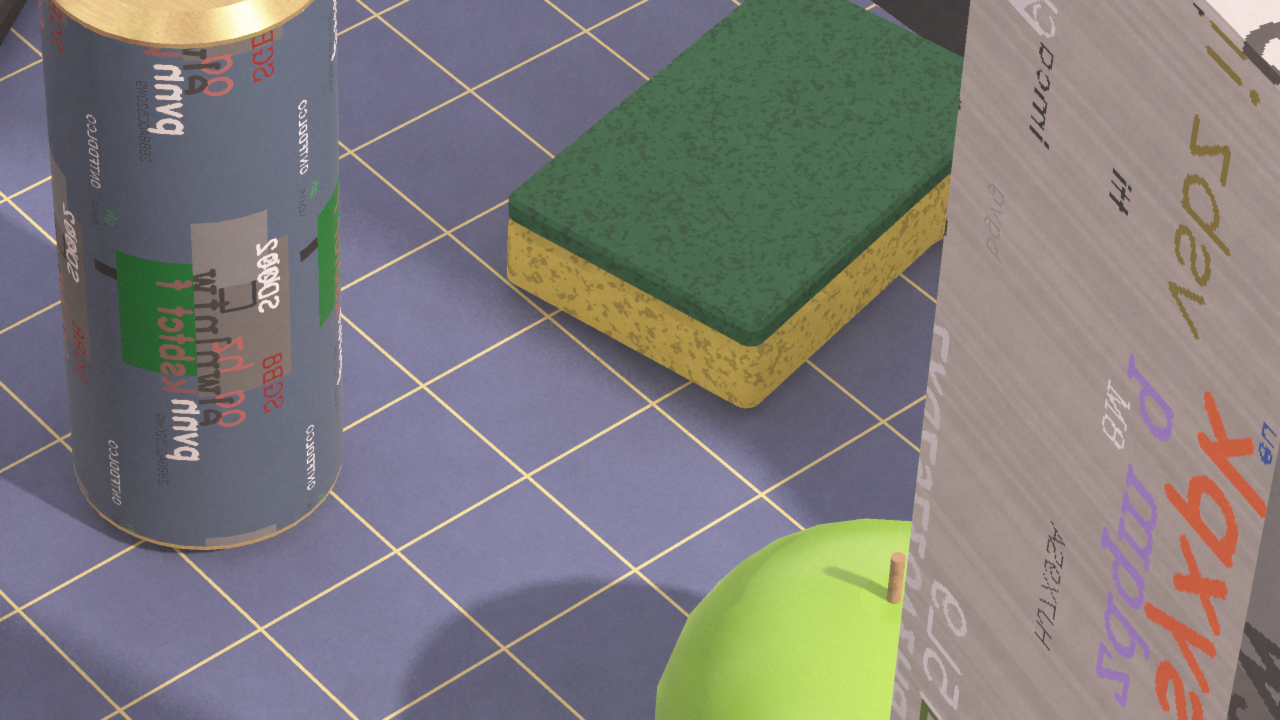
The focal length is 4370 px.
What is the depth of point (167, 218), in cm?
78.4
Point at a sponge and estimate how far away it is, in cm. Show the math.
Pixel: (748, 193)
Edge pixels: (652, 77), (863, 307)
Apparent size = √((863 − 652)² + (307 − 77)²) = 312 px
True size ≈ 6.8 cm
Distance = focal length × true size / apparent size = 4370 × 6.8 / 312 = 95.2 cm
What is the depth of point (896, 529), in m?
0.763
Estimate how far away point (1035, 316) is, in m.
0.549
